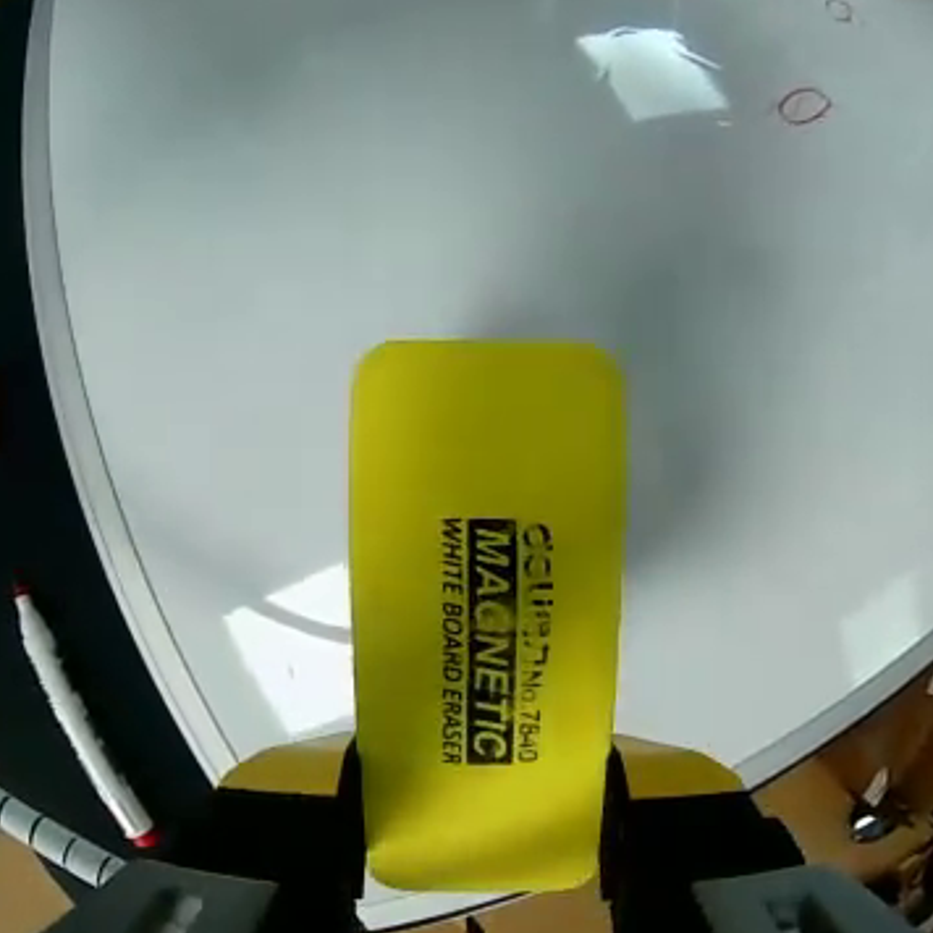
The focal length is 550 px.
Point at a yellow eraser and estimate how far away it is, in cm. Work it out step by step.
Pixel: (488, 444)
Opposite edges: (353, 614), (616, 618)
Apparent size = √((616 - 353)² + (618 - 614)²) = 263 px
Physical size ≈ 4.3 cm
Depth = focal length · physical size / apparent size = 550 · 4.3 / 263 = 9.0 cm
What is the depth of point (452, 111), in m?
0.172
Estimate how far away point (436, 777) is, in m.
0.086
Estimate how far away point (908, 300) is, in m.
0.187
